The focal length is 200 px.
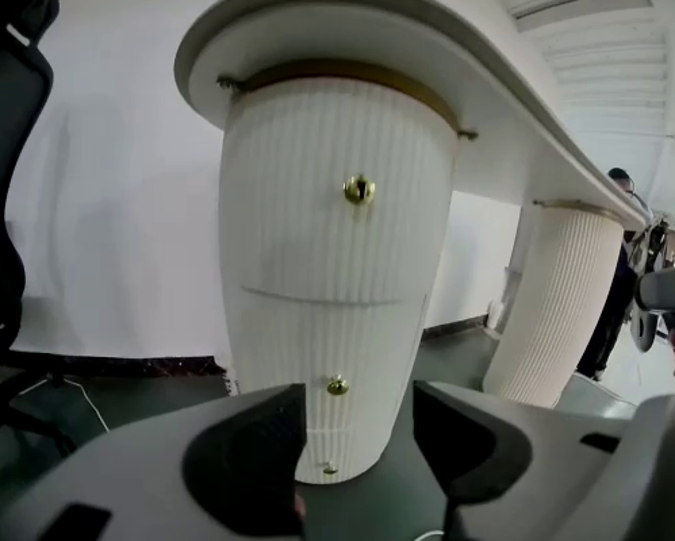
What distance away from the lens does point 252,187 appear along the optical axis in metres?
0.183

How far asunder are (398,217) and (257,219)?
133mm

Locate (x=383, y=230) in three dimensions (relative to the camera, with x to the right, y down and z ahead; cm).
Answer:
(4.2, -3.8, 18.6)

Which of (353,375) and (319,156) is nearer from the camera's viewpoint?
(319,156)

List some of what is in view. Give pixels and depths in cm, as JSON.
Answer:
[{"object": "pedestal", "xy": [332, 267], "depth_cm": 18.4}, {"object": "brass knob", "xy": [357, 188], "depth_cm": 15.6}]

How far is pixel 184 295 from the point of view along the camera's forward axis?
0.541 meters

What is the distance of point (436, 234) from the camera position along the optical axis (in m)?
0.225

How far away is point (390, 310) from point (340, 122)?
7.59 inches

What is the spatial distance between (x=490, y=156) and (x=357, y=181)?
0.313 metres

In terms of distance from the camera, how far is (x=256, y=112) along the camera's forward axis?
165mm

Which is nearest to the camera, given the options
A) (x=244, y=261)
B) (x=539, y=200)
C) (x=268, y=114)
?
(x=268, y=114)

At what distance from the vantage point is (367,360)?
0.757 feet

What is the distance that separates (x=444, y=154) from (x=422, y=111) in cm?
5.6

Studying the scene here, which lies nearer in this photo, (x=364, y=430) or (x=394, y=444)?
(x=364, y=430)

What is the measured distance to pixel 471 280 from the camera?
37.04 inches

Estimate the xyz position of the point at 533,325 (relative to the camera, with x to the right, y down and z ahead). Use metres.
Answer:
(0.548, 0.146, 0.409)

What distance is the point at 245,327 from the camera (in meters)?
0.242

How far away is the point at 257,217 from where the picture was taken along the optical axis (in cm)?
18.6
